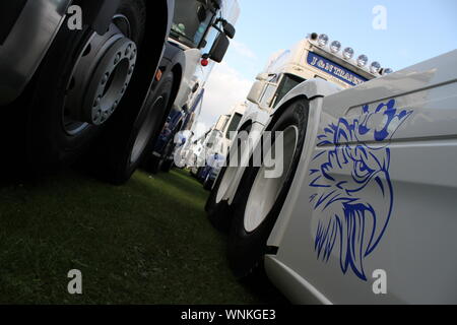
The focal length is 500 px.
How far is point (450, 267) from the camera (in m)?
1.656
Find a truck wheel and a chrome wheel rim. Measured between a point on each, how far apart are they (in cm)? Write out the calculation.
Truck wheel: pixel (266, 194), depth: about 283.0 cm
Chrome wheel rim: pixel (100, 77), depth: about 236.1 cm
Gap in the image plane: about 100.9 cm
Depth gap = 283.0 - 236.1 = 46.9 cm
Distance = sqrt(gap in the image plane^2 + depth gap^2) = sqrt(100.9^2 + 46.9^2) = 111.3 cm
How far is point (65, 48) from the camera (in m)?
2.125
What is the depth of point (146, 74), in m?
2.945
